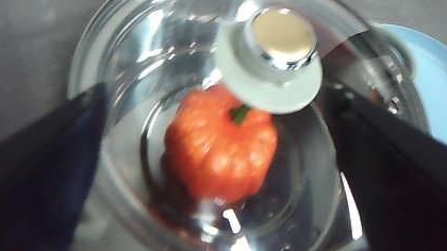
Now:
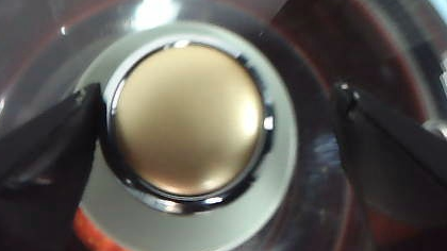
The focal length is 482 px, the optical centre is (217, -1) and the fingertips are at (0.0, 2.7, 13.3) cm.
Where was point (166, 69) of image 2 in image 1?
[274, 16]
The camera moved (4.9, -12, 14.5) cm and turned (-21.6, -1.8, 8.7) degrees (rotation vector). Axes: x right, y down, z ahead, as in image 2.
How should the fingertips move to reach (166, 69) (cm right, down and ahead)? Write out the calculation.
Match in image 1: (274, 16)
Lens distortion: small
Corrected for the turn = (274, 16) rotated by (21.6, 1.8, -8.7) degrees = (281, -183)
Parallax in y = -183 − 69 = -252 px
Pixels from centre = -183 − (-1) = -182 px
Depth = (focal length × move down − pixels from centre × move ahead) / parallax = (482 × (-12) − (-182) × 14.5) / (-252) = (-5784 − (-2639)) / (-252) = -3145 / (-252) = 12.5 cm
Right of the camera = (x − centre x) × depth / focal length = (166 − 217) × 12.5 / 482 = -1.3 cm
Down from the camera = (y − centre y) × depth / focal length = (69 − (-1)) × 12.5 / 482 = 1.8 cm
Offset = (right, down, depth) − fingertips = (-1.3, 1.8, 12.5) − (0.0, 2.7, 13.3) = (-1.3, -0.9, -0.8) cm
If I closed now, would that point be between the fingertips? maybe
